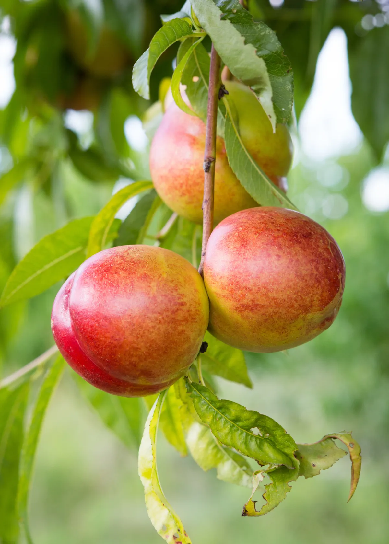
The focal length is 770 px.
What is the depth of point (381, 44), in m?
0.56
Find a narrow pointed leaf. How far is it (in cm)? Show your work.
Position in the image: (33, 440)
Edge pixels: (27, 539), (60, 355)
Apparent span = sqrt((60 - 27)**2 + (539 - 355)**2) = 187 px
True span ~ 10.6 cm
Depth = focal length * true span / apparent span = 770 * 10.6 / 187 = 43.6 cm
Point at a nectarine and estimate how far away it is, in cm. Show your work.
Position in the image: (131, 318)
Edge pixels: (64, 357), (202, 279)
Apparent span = sqrt((202 - 64)**2 + (357 - 279)**2) = 159 px
True span ~ 6.0 cm
Depth = focal length * true span / apparent span = 770 * 6.0 / 159 = 29.1 cm
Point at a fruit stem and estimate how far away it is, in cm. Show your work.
Position in the image: (210, 150)
Edge pixels: (202, 274), (215, 49)
Apparent span = sqrt((215 - 202)**2 + (274 - 49)**2) = 225 px
True span ~ 9.3 cm
Depth = focal length * true span / apparent span = 770 * 9.3 / 225 = 31.8 cm
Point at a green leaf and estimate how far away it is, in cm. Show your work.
Position in the image: (243, 428)
Edge pixels: (187, 389), (295, 462)
Apparent span = sqrt((295 - 187)**2 + (462 - 389)**2) = 130 px
True span ~ 5.1 cm
Depth = focal length * true span / apparent span = 770 * 5.1 / 130 = 30.2 cm
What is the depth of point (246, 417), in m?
0.30
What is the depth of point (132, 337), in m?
0.29
